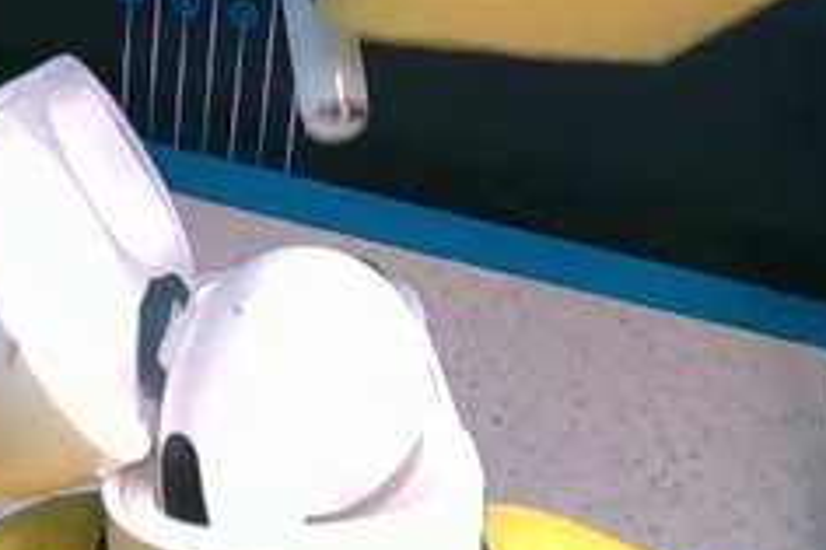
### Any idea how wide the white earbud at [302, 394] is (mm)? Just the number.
16

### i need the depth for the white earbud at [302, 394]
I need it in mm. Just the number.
74

